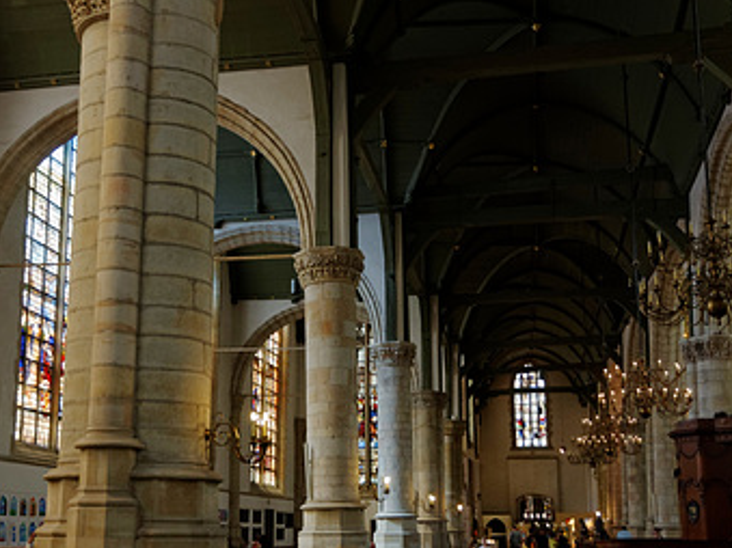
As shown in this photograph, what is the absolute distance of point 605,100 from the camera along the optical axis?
2333cm

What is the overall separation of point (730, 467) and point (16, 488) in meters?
14.4

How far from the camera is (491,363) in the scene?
55526 millimetres

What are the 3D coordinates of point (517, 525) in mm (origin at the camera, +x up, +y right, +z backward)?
(-14543, 8715, -57441)

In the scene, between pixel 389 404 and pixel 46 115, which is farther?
pixel 389 404

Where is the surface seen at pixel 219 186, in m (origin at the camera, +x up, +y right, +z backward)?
(2.14, -3.63, -24.70)

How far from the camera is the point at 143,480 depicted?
7.22m

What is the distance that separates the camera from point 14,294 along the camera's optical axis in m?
20.7

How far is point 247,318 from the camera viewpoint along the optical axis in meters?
33.4

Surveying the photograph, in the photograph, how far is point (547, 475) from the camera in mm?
58876

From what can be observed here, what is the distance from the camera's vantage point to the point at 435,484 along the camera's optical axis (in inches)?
1138

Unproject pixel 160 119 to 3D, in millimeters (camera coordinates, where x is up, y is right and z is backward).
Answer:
(1209, -1616, -7900)

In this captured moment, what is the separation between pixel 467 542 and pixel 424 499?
12.9m

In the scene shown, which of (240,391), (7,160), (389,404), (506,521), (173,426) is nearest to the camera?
(173,426)

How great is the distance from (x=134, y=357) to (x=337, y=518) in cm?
882

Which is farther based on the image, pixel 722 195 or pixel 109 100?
pixel 722 195

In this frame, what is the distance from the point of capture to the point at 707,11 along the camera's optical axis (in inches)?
688

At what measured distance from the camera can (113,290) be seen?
745 centimetres

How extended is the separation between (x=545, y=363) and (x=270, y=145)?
44183 millimetres

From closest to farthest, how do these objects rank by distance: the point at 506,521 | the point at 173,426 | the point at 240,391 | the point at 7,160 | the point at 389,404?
the point at 173,426
the point at 7,160
the point at 389,404
the point at 240,391
the point at 506,521

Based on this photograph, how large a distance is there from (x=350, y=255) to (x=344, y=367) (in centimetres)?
189

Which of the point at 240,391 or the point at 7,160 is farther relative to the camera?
the point at 240,391

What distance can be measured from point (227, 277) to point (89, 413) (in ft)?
81.8
